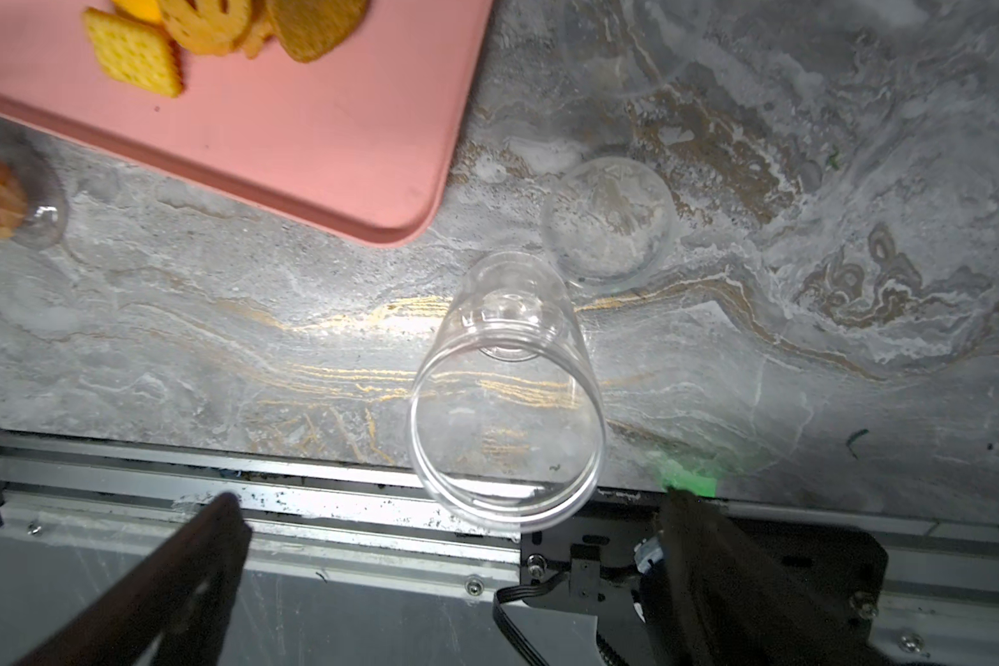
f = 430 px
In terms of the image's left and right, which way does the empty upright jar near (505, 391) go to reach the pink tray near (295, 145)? left
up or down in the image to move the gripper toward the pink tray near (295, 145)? up
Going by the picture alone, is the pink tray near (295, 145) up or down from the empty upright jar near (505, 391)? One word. up
